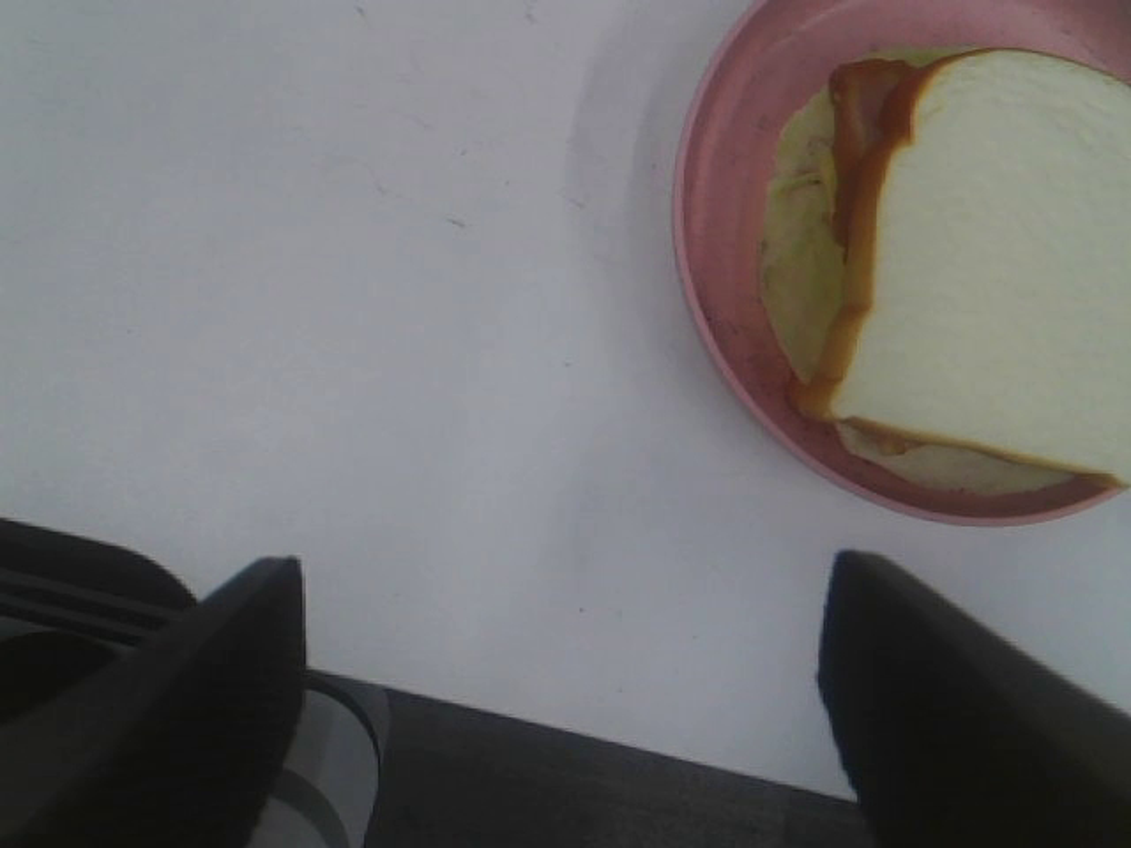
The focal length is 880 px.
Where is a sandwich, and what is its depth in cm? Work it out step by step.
Pixel: (948, 228)
Endpoints: (946, 50), (946, 488)
Size in the image = 488 - 50 = 438 px
True size ≈ 14.8 cm
Depth = focal length * true size / size in the image = 880 * 14.8 / 438 = 29.7 cm
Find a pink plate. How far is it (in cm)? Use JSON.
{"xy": [783, 48], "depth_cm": 32.1}
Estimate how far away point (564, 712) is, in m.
0.313
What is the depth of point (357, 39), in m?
0.319
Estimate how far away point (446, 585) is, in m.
0.312
